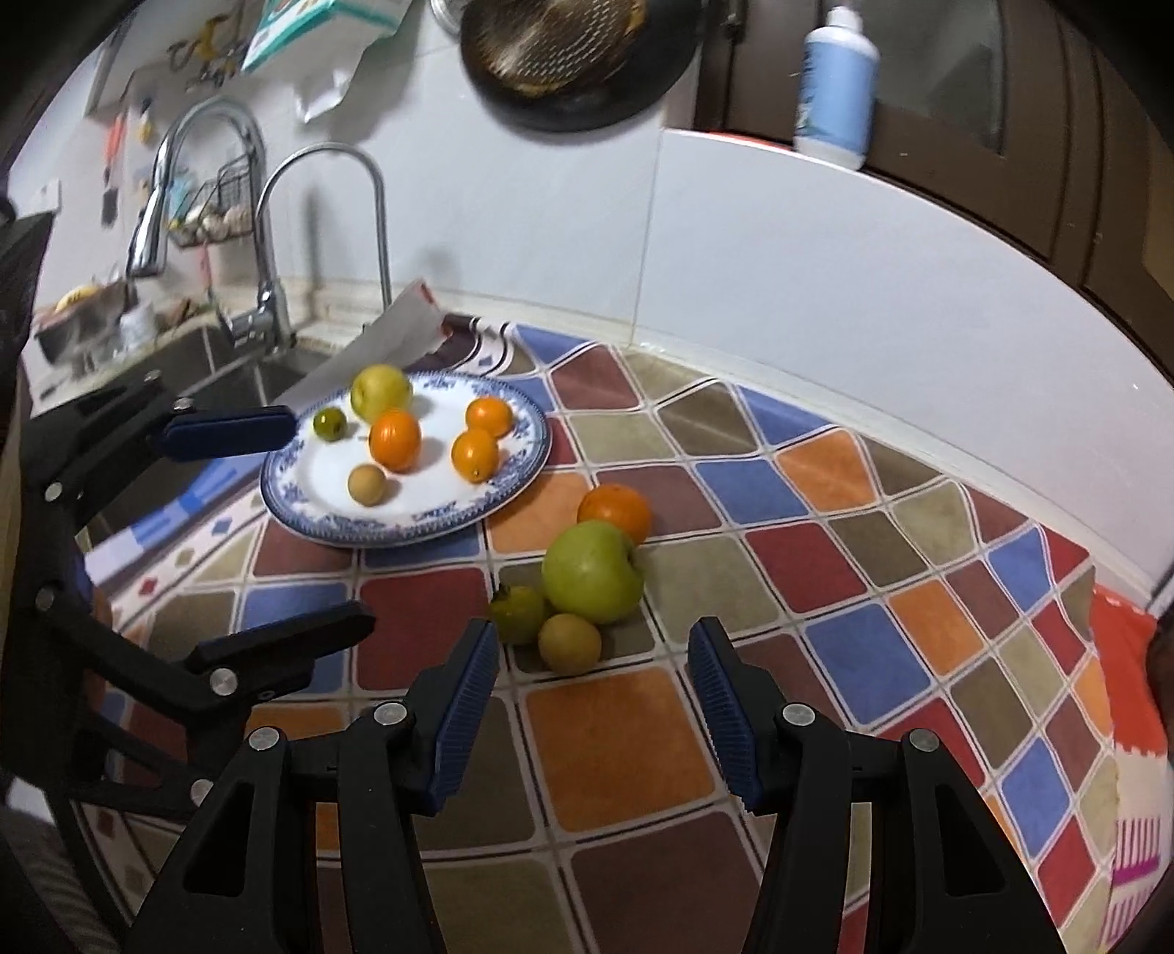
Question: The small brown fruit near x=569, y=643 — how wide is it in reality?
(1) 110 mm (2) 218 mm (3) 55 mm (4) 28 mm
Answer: 4

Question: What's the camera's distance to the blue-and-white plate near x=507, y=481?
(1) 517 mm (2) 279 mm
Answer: 2

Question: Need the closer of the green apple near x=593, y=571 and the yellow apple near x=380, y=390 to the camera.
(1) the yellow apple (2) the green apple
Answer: 2

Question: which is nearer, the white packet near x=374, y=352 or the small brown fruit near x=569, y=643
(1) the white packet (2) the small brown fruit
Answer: 2

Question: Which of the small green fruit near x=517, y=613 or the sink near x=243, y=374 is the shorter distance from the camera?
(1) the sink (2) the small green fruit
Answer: 2

